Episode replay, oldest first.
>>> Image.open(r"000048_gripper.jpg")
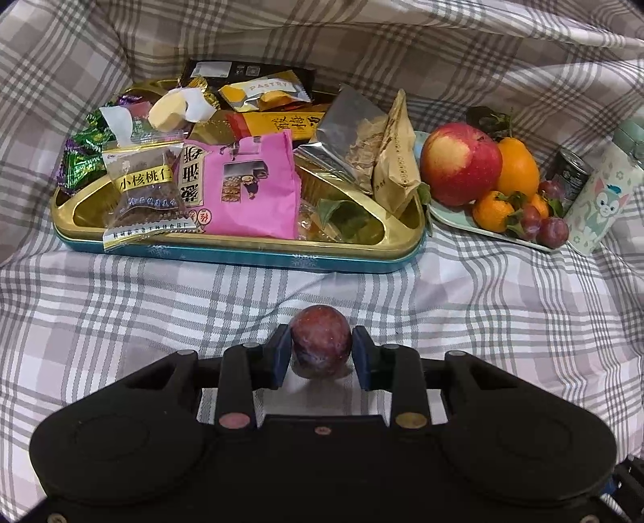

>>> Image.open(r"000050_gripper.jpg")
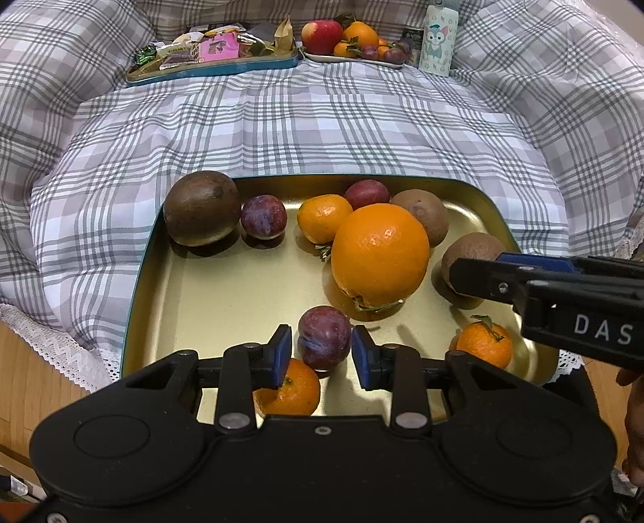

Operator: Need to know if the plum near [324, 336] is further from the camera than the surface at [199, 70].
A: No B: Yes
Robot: A
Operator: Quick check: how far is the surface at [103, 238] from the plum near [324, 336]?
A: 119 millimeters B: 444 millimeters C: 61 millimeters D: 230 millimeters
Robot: D
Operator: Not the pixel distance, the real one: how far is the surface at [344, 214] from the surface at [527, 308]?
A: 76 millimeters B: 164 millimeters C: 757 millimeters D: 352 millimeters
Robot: B
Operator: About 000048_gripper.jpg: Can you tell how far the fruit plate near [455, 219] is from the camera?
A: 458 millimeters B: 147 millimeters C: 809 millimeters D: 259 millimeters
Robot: D
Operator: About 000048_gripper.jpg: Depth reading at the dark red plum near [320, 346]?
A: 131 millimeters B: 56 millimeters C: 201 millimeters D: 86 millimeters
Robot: A
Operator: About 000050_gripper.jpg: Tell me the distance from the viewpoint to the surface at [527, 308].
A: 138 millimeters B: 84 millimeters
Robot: B
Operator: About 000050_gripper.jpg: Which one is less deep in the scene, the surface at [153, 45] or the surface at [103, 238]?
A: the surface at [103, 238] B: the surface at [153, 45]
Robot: A
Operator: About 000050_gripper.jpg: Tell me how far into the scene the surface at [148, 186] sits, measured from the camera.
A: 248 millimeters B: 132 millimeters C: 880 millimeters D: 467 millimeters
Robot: A
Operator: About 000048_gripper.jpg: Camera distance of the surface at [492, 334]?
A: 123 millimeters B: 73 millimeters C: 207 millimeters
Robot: C
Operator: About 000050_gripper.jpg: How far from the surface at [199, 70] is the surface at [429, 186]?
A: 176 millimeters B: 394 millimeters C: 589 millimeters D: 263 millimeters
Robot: B
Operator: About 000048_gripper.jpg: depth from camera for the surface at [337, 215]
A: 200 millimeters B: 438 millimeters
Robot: A
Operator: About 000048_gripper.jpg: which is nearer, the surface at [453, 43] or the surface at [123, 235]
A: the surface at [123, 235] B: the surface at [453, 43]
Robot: A
